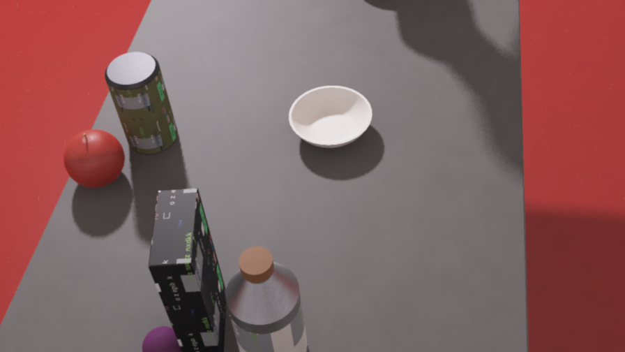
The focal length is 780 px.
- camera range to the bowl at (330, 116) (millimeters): 1023
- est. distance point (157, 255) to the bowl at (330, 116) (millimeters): 410
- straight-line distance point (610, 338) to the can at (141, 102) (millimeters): 1025
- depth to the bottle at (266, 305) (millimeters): 692
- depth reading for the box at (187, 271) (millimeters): 677
